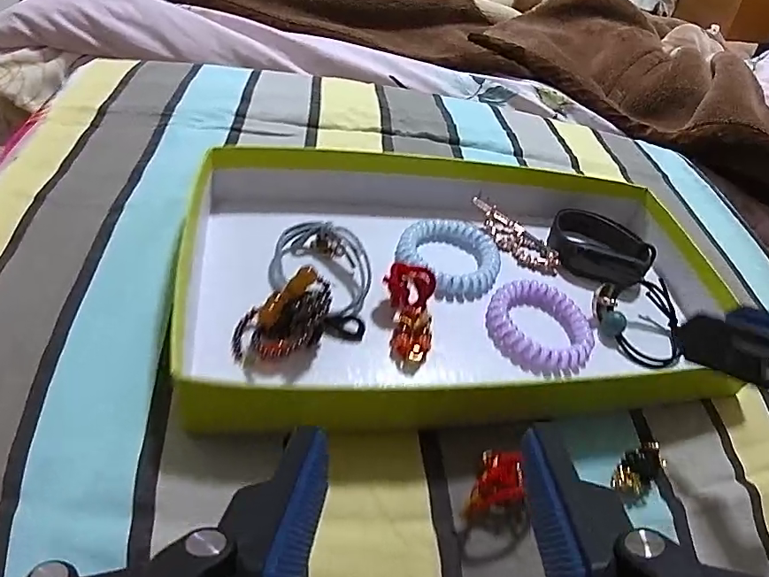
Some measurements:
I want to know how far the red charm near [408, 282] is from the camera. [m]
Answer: 0.244 meters
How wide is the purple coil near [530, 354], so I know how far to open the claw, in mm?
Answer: 53 millimeters
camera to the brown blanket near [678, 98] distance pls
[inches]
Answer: 24.8 inches
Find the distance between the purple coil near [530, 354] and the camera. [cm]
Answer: 23.8 centimeters
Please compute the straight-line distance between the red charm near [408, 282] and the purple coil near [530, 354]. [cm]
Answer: 6.3 centimeters
